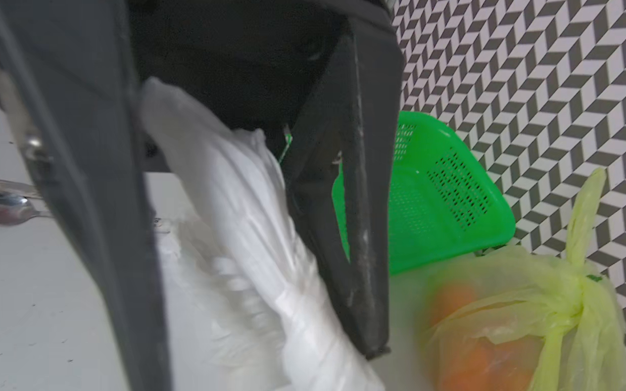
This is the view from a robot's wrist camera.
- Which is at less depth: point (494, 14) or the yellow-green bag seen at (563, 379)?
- the yellow-green bag seen at (563, 379)
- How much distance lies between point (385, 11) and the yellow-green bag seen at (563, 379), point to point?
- approximately 33.6 cm
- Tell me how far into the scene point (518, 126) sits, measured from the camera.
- approximately 50.5 cm
